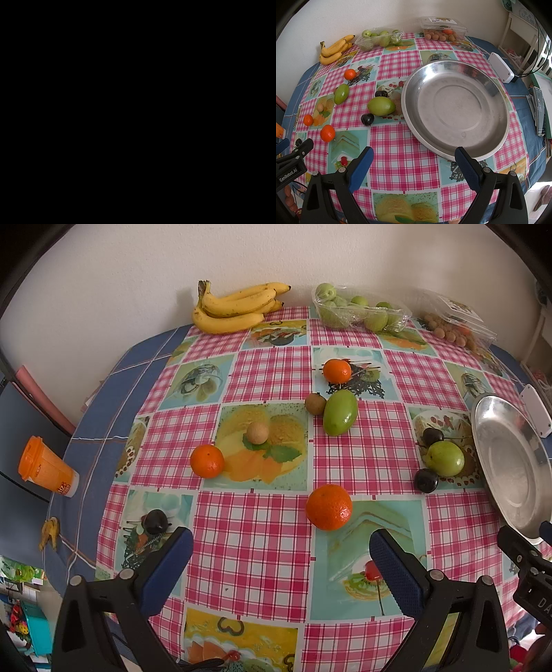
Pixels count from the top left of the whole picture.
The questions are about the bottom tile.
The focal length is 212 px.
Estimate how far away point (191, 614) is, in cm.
16.2
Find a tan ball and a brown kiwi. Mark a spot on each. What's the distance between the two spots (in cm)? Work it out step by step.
Tan ball: pixel (257, 432), depth ≈ 22.3 cm
Brown kiwi: pixel (315, 403), depth ≈ 22.8 cm
Offset across the image ≈ 7.2 cm
Depth offset = 22.8 - 22.3 = 0.5 cm
Total distance = √(offset across the image² + depth offset²) = √(7.2² + 0.5²) = 7.2 cm
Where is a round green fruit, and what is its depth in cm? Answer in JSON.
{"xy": [444, 458], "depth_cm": 16.6}
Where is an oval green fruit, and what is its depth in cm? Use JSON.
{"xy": [339, 412], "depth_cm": 20.6}
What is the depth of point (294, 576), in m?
0.171
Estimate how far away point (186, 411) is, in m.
0.279
